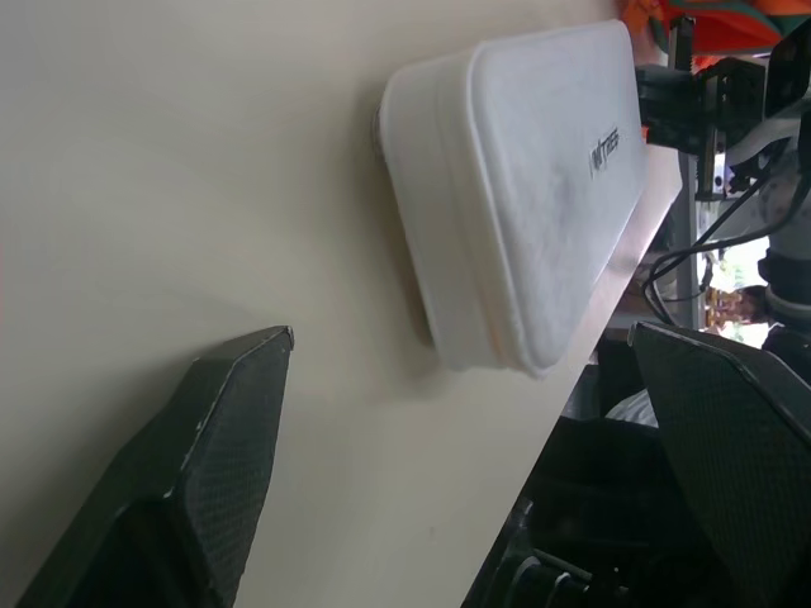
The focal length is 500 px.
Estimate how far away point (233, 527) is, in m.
0.068
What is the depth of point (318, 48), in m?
0.105
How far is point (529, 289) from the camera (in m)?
0.117
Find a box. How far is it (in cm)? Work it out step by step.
Pixel: (532, 190)
Edge pixels: (496, 40), (549, 367)
Size in the image = sqrt((549 - 496)^2 + (367 - 40)^2) = 331 px
Real size: about 7.6 cm
Distance from the camera = focal length * real size / size in the image = 500 * 7.6 / 331 = 11.5 cm
